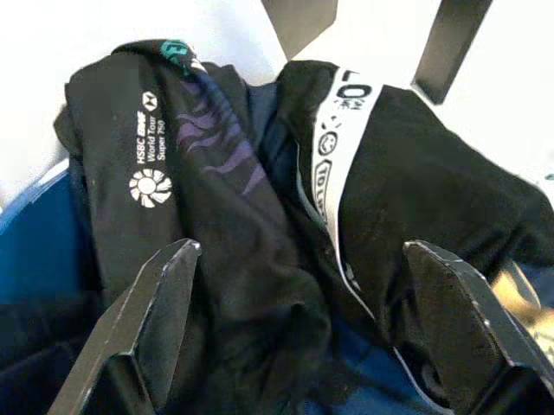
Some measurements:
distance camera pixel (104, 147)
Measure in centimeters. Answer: 23.3 cm.
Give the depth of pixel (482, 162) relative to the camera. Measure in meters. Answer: 0.174 m.
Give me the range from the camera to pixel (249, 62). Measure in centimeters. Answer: 38.0 cm.
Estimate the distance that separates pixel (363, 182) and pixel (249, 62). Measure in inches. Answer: 10.3 in.
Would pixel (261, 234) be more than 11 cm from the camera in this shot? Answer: Yep.
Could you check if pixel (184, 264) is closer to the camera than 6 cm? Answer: Nope.
